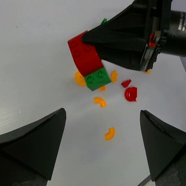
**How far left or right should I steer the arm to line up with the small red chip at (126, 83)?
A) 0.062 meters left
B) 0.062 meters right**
B

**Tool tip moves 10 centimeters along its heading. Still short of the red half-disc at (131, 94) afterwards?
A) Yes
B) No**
A

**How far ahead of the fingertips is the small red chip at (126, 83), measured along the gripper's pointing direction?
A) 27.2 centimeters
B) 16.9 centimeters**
A

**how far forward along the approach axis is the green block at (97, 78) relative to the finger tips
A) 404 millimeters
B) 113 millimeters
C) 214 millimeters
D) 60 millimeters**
D

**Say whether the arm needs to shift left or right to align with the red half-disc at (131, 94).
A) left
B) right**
B

